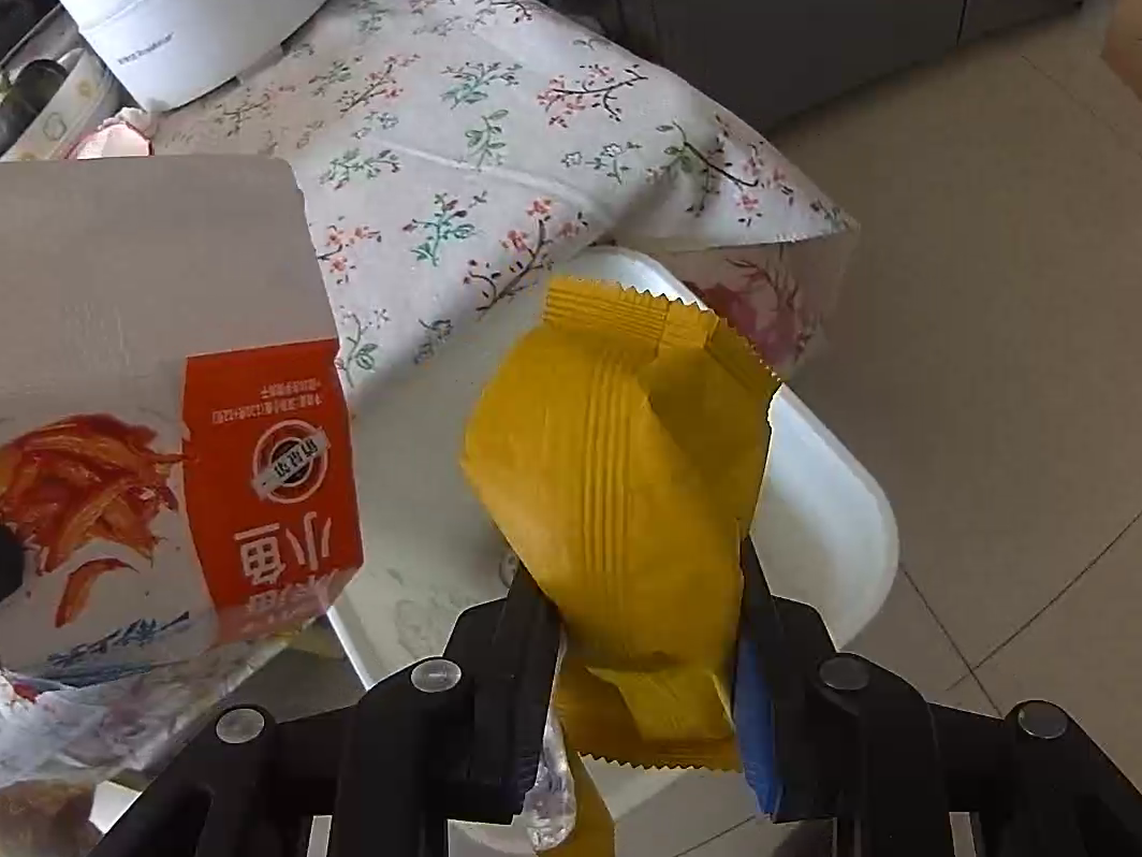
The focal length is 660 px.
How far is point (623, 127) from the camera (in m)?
0.30
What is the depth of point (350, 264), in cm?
28.8
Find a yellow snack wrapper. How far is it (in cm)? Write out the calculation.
Pixel: (614, 448)
Opposite edges: (488, 510), (743, 536)
Span in pixels = sqrt((743 - 488)**2 + (536 - 510)**2) = 256 px
True span ~ 3.9 cm
Depth = focal length * true span / span in pixels = 660 * 3.9 / 256 = 10.1 cm
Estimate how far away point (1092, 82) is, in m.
0.68
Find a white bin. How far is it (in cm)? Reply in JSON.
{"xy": [823, 520], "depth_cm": 29.9}
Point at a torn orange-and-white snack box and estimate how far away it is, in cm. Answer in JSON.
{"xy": [191, 539], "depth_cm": 14.2}
